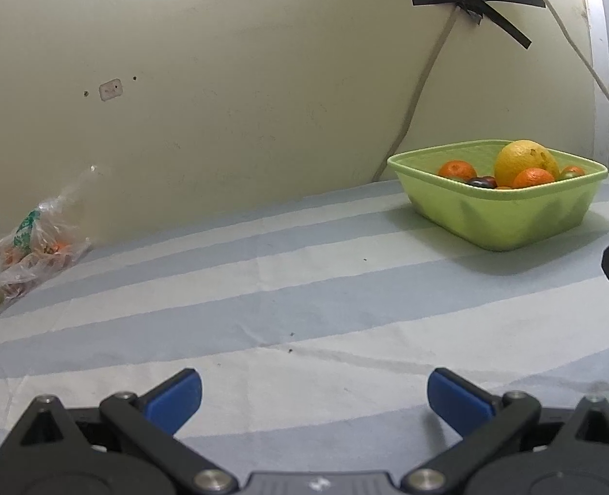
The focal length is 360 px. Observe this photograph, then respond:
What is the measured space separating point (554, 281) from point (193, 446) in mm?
245

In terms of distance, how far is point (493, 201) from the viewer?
0.223 metres

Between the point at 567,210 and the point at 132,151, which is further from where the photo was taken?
the point at 132,151

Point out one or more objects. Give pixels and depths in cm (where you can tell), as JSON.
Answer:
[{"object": "dark plum", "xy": [482, 182]}, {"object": "lime-green basket", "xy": [504, 226], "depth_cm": 23.7}, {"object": "large yellow citrus", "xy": [525, 163]}]

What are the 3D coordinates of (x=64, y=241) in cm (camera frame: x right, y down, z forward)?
(-36.6, -1.9, 46.6)

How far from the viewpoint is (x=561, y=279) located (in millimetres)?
205

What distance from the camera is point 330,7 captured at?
39.9 cm

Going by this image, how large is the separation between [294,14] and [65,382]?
1.544ft

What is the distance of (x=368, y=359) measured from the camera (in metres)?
0.184

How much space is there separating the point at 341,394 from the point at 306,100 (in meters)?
0.392

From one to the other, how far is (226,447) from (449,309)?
5.93 inches

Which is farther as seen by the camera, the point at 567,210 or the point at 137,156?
the point at 137,156

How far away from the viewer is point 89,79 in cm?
40.5

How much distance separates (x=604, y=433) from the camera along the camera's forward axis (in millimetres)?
57

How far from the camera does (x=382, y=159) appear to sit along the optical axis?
494mm

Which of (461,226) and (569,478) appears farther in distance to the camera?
(461,226)

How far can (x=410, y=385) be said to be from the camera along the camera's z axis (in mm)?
162

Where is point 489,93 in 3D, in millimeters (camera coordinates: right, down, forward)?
(270, -238, 456)
